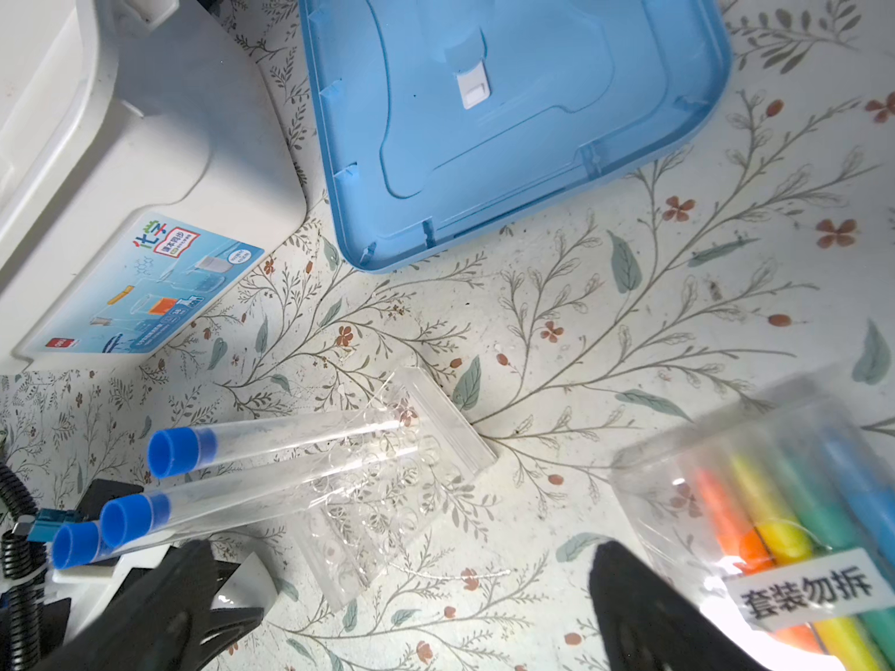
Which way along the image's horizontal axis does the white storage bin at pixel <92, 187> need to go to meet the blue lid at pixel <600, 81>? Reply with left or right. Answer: right
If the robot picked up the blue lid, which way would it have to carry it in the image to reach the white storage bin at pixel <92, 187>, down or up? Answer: down
